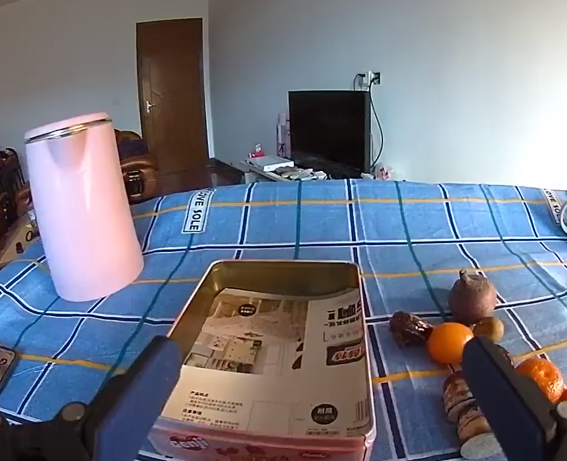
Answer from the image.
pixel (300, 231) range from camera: 476 millimeters
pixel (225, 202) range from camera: 517 millimeters
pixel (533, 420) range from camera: 53 millimeters
